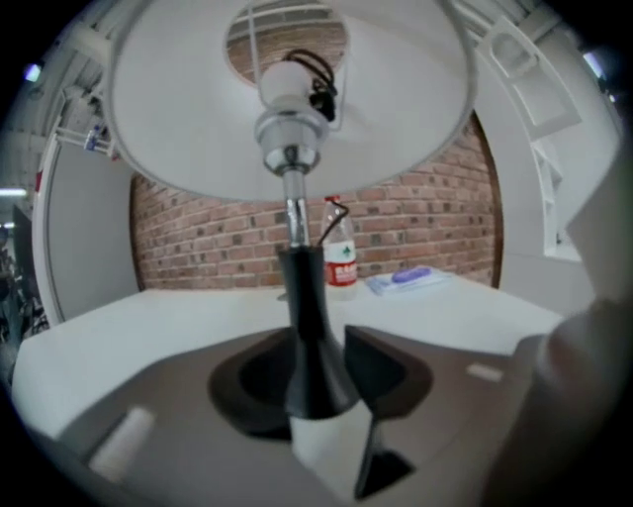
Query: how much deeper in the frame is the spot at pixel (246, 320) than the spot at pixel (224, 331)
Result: 3.5 centimeters.
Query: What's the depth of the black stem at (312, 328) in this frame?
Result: 10.4 centimeters.
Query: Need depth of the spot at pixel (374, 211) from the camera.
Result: 52.5 centimeters.
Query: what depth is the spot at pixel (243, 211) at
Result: 53.8 centimeters.
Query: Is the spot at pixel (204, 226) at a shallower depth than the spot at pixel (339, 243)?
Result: No.
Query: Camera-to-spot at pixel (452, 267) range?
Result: 54.4 centimeters.
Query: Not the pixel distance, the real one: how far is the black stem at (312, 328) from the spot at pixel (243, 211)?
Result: 56.4 centimeters.
